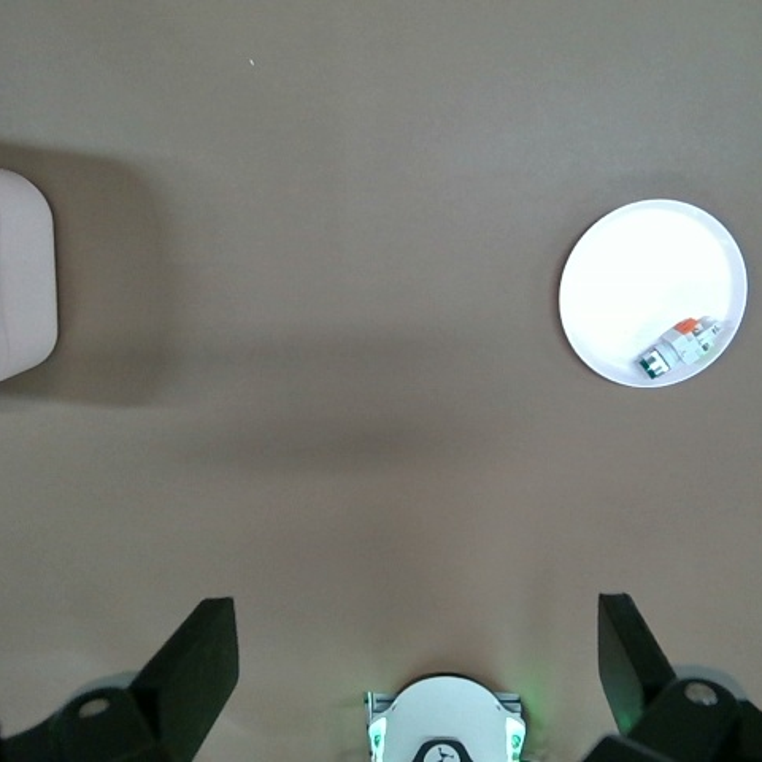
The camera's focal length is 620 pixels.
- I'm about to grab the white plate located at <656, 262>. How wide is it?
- roughly 19cm
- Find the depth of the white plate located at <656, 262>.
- roughly 61cm
